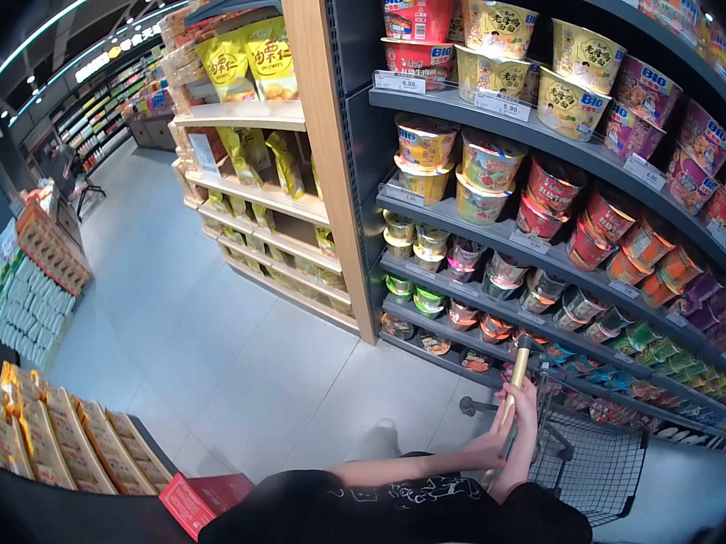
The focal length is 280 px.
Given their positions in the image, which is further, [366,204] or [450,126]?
[366,204]

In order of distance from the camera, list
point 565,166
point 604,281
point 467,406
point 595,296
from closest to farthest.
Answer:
1. point 565,166
2. point 604,281
3. point 595,296
4. point 467,406

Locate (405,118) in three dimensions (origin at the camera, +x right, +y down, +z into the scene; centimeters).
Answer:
(9.2, -34.4, 54.9)

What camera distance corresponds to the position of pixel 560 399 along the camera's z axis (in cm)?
101.9

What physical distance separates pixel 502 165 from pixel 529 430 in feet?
1.672

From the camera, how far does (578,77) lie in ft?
0.849

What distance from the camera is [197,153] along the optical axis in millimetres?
937

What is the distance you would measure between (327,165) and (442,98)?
11.26 inches

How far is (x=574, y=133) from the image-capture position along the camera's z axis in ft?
1.094

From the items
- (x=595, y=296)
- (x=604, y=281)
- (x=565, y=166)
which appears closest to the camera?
(x=565, y=166)

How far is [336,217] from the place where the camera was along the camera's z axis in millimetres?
728

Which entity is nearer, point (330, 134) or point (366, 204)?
point (330, 134)

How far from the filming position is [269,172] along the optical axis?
965mm

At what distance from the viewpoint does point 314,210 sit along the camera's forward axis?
82.3 centimetres

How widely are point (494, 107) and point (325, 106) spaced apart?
1.012ft

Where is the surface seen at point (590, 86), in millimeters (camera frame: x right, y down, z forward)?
(360, -300, 254)

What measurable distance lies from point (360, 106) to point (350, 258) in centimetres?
46.9

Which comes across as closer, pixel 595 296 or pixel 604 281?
pixel 604 281

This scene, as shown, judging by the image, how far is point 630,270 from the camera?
1.368 ft

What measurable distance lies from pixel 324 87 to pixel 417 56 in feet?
0.584

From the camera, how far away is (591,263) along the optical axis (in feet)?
1.622

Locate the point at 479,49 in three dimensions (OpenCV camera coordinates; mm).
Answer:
(193, -381, 329)

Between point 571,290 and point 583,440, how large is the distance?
657 mm
